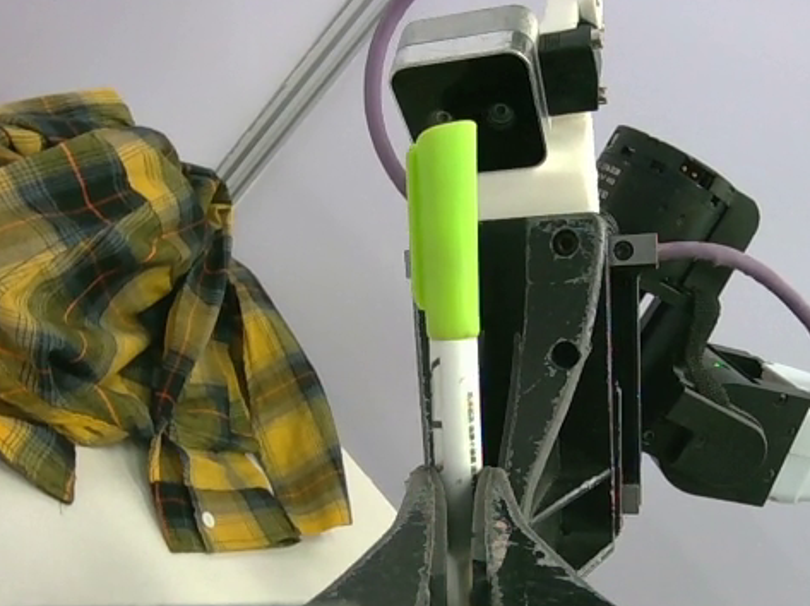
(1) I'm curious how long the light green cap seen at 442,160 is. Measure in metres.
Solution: Probably 0.040 metres.
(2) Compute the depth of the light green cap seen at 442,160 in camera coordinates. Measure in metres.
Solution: Close to 0.123 metres.
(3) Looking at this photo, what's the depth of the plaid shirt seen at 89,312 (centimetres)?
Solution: The depth is 45.8 centimetres.
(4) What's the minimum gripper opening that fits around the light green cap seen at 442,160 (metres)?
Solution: About 0.013 metres.
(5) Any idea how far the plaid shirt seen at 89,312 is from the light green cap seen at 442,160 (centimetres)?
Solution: Straight line: 42.5 centimetres.
